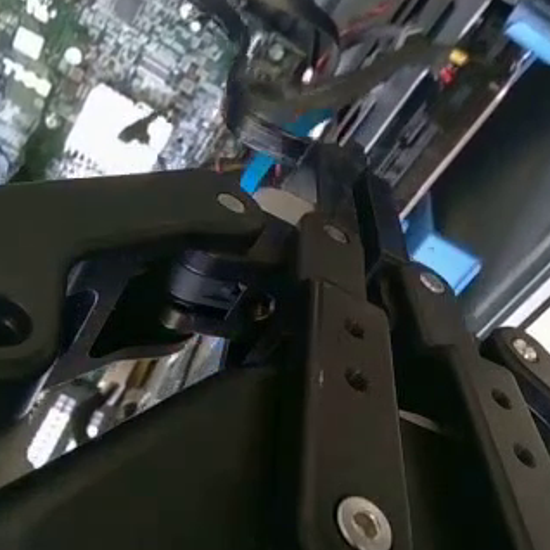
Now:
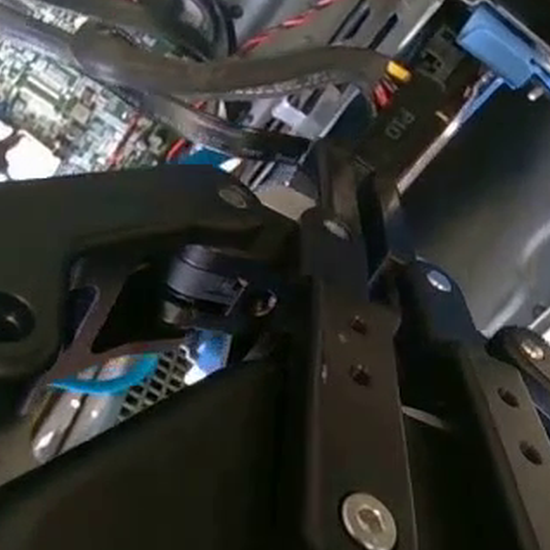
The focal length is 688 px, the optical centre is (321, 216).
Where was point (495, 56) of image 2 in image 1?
[531, 42]
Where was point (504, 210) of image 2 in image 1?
out of view
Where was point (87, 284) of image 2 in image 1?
on the gripper
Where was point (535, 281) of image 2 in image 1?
out of view
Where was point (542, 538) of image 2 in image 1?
on the gripper
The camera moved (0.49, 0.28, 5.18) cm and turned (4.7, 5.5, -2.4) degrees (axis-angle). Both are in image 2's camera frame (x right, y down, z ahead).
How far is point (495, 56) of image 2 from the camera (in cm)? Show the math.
Match in image 1: (531, 42)
Lens distortion: small
With the camera's turn undone = (531, 42) rotated by (-4.7, -5.5, 2.4) degrees = (463, 112)
Parallax in y = 112 - 56 = 56 px
Pixels from centre = 112 - 216 = -104 px
Depth = (focal length × move down - pixels from centre × move ahead) / parallax = (688 × 0.28 - (-104) × 5.18) / 56 = (192.64 - (-538.72)) / 56 = 731.36 / 56 = 13.1 cm
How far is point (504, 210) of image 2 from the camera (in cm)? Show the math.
Match in image 1: out of view, so can't triangulate
Estimated depth ≈ 21.7 cm
